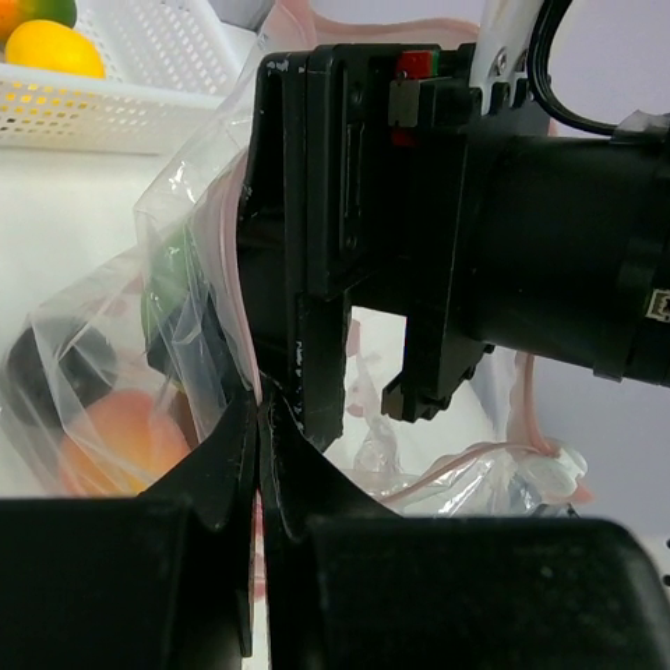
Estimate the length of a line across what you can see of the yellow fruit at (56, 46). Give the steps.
Physical size ~ 6.6 cm
Opposite edges: (10, 39), (98, 54)
Size in pixels = sqrt((98 - 10)**2 + (54 - 39)**2) = 89 px
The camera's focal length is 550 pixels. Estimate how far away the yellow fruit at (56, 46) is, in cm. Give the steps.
Distance = focal length * physical size / size in pixels = 550 * 6.6 / 89 = 40.8 cm
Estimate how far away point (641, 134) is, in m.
0.12
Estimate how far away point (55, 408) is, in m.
0.35
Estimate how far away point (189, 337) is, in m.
0.16
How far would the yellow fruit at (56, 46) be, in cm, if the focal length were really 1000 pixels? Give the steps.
Distance = focal length * physical size / size in pixels = 1000 * 6.6 / 89 = 74.2 cm
